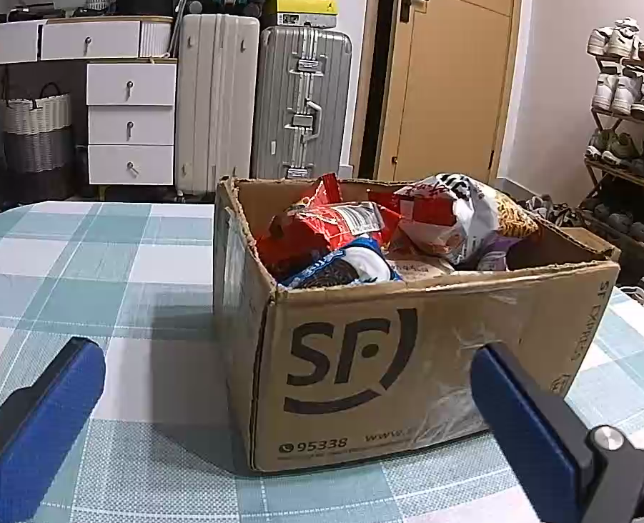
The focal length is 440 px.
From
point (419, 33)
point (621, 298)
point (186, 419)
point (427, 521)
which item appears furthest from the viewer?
point (419, 33)

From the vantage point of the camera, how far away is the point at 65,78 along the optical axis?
1.863 metres

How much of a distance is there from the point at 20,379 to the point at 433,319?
29.7cm

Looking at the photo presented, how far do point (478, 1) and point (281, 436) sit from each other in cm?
313.0

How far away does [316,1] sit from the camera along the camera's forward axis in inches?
74.38

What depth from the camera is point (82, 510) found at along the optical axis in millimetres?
197

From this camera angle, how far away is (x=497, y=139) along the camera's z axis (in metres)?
3.120

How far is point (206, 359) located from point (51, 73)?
7.386 feet

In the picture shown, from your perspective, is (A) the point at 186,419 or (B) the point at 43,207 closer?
(A) the point at 186,419

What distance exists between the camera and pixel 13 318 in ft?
1.090

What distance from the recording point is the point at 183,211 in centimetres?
61.4

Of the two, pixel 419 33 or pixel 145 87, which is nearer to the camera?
pixel 145 87

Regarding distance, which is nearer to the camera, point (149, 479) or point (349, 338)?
point (349, 338)

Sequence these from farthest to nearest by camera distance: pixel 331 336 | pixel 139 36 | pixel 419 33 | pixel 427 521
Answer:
pixel 419 33 → pixel 139 36 → pixel 427 521 → pixel 331 336

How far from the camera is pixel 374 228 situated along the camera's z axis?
283mm

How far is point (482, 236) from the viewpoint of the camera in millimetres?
316

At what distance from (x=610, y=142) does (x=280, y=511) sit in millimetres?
2261

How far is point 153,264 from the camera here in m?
0.467

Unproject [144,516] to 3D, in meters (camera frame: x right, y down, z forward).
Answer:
(-0.096, 0.149, 0.206)

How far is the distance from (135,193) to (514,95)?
276.7 cm

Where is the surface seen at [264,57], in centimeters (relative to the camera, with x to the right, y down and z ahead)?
(-25.1, -90.8, 180.5)

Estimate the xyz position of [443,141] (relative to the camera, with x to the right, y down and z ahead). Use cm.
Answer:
(84.5, -80.5, 287.1)

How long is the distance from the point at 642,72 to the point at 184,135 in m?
2.249
